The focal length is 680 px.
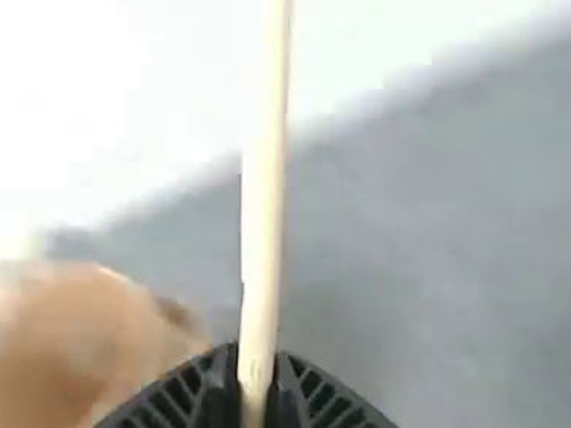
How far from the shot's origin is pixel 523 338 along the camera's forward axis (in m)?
0.381

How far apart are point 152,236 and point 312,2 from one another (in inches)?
8.41

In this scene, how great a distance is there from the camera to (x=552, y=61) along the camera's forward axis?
0.505 m

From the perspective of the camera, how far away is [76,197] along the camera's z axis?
551mm

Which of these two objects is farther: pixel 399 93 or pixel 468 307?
pixel 399 93

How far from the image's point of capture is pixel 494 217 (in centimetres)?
43.7

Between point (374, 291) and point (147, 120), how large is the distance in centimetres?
21.6

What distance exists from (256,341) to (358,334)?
1.008 ft

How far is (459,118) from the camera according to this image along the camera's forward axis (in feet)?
1.644

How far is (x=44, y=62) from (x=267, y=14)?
398mm

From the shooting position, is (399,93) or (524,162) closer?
(524,162)

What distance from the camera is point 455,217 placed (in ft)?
1.470

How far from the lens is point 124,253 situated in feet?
1.777

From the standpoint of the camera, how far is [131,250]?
54.1 cm

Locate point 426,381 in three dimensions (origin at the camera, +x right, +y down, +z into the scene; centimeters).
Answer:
(8.1, 9.7, 38.5)

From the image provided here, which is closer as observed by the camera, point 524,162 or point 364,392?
point 364,392

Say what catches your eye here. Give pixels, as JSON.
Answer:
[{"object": "basket", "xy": [29, 365]}]

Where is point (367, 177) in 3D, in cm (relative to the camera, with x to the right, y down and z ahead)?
(5.9, -2.6, 49.7)
